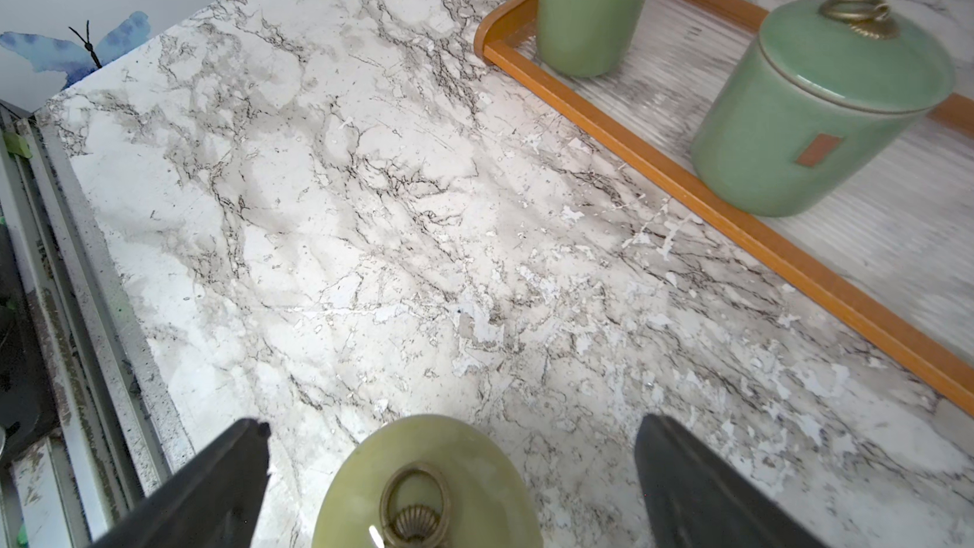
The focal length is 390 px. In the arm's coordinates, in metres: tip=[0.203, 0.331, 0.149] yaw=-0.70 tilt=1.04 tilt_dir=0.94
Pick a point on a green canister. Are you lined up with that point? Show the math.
Green canister: pixel (840, 75)
Spot straight below the gripper: (460, 456)
Offset right in the picture ≈ 0.174 m
Offset up in the picture ≈ 0.138 m
Picture right, in the arm's axes = (cos(yaw), sin(yaw)) = (cos(-0.70), sin(-0.70)) = (0.765, -0.644)
Picture up, in the arm's axes = (-sin(yaw), cos(yaw)) = (0.644, 0.765)
Move = offset right × picture right + offset up × picture up = 0.174 × (0.765, -0.644) + 0.138 × (0.644, 0.765) = (0.222, -0.006) m
New position = tip + move = (0.203, 0.331) + (0.222, -0.006) = (0.425, 0.325) m
Length of the move = √(0.222² + (-0.006)²) = 0.222 m
Lined up (within 0.02 m)? 0.222 ≥ 0.02, so no
